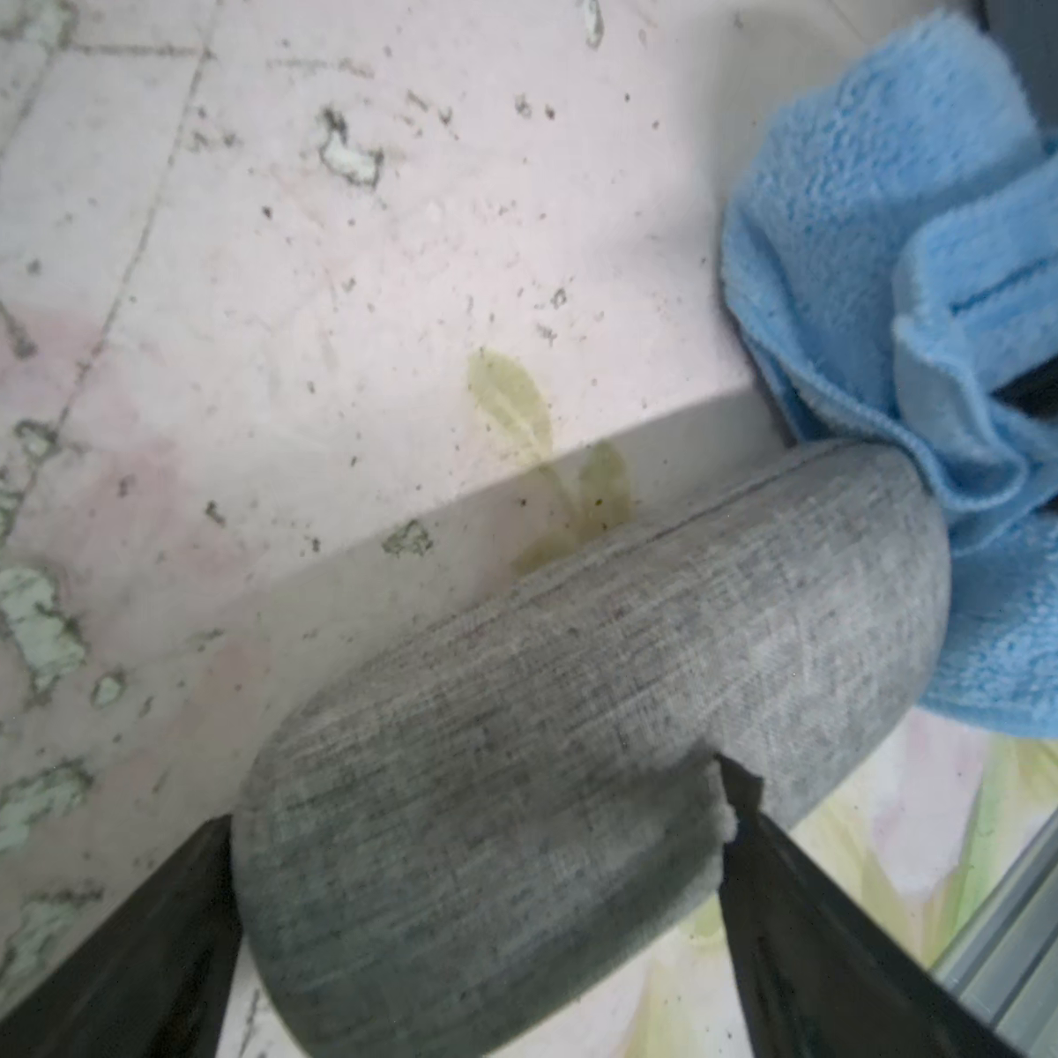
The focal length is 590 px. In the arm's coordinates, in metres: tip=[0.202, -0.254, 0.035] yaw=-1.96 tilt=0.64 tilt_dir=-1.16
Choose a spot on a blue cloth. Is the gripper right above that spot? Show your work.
Blue cloth: at (934, 236)
Where the gripper would land: (486, 853)
Gap right in the image ≈ 0.081 m
Gap up in the image ≈ 0.098 m
Image right, in the arm's axes = (cos(yaw), sin(yaw)) = (cos(-1.96), sin(-1.96)) = (-0.379, -0.925)
Image up, in the arm's axes = (-sin(yaw), cos(yaw)) = (0.925, -0.379)
Move = gap right × image right + gap up × image up = 0.081 × (-0.379, -0.925) + 0.098 × (0.925, -0.379) = (0.060, -0.112) m
Goal = tip + move = (0.202, -0.254) + (0.060, -0.112) = (0.262, -0.366) m
Length of the move = √(0.060² + (-0.112)²) = 0.127 m
Lined up (within 0.02 m)? 0.127 ≥ 0.02, so no
